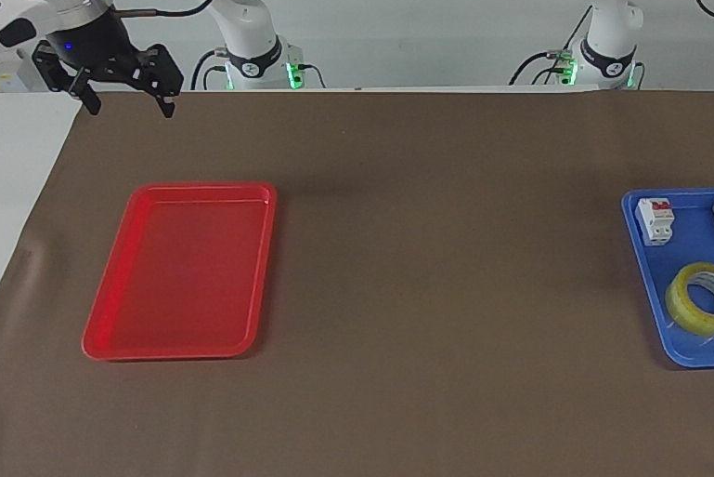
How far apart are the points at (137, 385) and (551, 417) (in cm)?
62.6
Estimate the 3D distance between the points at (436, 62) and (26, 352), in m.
1.466
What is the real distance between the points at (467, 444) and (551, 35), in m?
1.456
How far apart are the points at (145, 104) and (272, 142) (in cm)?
30.0
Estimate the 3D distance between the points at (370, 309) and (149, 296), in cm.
37.1
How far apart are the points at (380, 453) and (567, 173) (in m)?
0.621
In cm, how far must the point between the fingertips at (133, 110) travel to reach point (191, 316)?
36.8
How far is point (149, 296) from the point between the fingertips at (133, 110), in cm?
36.8
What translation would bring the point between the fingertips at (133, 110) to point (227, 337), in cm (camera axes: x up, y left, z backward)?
-33.3, -5.1, -18.8
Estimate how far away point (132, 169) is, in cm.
110.9
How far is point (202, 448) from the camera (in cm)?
81.6
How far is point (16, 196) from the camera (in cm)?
106.3
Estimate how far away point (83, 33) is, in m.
0.571
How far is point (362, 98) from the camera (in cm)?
123.8
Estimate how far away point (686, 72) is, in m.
2.061
